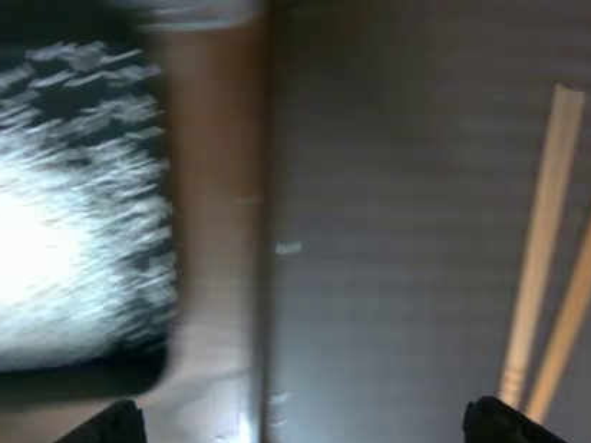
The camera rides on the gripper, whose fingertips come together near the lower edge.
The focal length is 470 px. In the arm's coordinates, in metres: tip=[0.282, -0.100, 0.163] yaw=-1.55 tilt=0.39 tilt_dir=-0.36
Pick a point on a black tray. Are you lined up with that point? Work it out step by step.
Black tray: at (410, 81)
Going straight down, the gripper lands at: (254, 291)
Gap right in the image ~ 0.086 m
Gap up in the image ~ 0.118 m
Image right, in the arm's axes = (cos(yaw), sin(yaw)) = (cos(-1.55), sin(-1.55)) = (0.021, -1.000)
Image up, in the arm's axes = (-sin(yaw), cos(yaw)) = (1.000, 0.021)
Move = gap right * image right + gap up * image up = 0.086 * (0.021, -1.000) + 0.118 * (1.000, 0.021) = (0.120, -0.084) m
New position = tip + move = (0.282, -0.100) + (0.120, -0.084) = (0.402, -0.184) m
Length of the move = sqrt(0.120**2 + (-0.084)**2) = 0.146 m
Lined up (within 0.02 m)? 0.146 >= 0.02, so no
